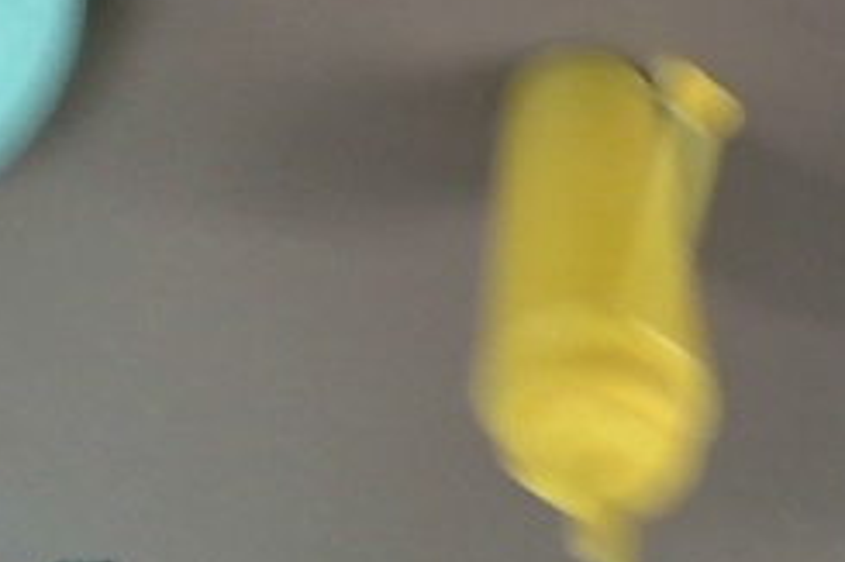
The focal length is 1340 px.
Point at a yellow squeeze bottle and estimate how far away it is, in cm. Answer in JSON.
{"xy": [594, 377], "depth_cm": 27.3}
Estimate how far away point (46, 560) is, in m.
0.490
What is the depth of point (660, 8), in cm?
39.6
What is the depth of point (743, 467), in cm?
47.6
